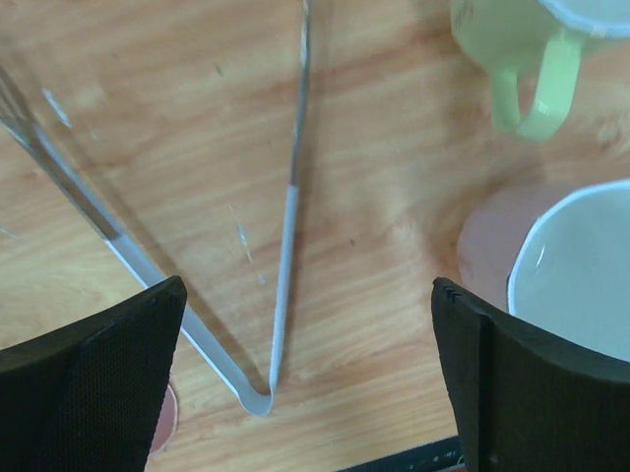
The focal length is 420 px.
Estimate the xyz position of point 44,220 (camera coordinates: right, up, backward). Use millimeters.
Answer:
(-179, 10, -283)

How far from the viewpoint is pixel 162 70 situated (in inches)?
10.48

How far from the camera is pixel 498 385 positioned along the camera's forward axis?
91 mm

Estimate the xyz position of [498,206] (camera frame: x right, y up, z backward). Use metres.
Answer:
(0.095, 0.016, -0.217)

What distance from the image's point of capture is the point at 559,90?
0.529 ft

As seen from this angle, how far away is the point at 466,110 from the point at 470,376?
7.78 inches

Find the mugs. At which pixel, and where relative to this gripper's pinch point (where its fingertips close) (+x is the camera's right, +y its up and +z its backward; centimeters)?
[616, 265], offset (14.6, 0.4, -4.7)

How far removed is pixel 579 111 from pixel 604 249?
0.332ft

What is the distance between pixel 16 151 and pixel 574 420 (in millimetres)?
328

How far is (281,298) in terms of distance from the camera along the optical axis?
280 millimetres

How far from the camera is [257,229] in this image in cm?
27.6

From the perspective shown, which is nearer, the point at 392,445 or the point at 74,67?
the point at 74,67

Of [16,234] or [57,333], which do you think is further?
[16,234]

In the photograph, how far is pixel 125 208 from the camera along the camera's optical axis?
279 mm

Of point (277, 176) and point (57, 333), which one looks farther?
point (277, 176)

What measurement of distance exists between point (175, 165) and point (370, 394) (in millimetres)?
200

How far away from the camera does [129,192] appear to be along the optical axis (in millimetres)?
277

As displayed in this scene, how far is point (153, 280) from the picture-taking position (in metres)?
0.28
